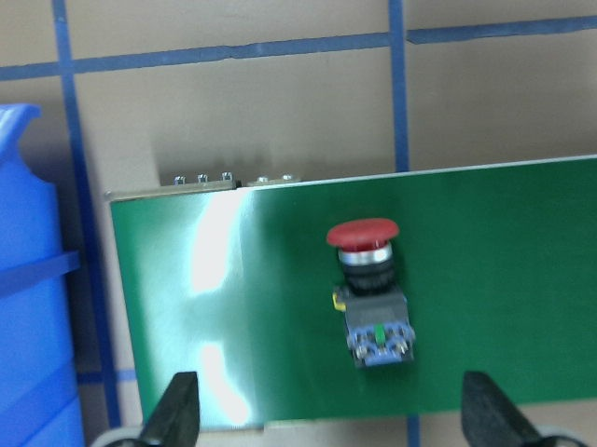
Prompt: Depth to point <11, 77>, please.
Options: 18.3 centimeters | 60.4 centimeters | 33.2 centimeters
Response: 33.2 centimeters

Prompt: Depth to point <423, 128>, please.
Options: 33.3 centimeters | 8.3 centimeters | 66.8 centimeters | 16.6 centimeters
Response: 33.3 centimeters

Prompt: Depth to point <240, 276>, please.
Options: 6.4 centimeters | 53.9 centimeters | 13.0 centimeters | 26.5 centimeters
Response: 26.5 centimeters

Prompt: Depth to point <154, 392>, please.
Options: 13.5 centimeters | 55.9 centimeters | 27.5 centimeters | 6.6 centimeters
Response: 27.5 centimeters

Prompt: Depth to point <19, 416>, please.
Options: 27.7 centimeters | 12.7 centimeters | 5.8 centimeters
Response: 27.7 centimeters

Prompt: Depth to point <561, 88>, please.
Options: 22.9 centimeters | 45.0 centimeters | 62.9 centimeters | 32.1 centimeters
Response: 32.1 centimeters

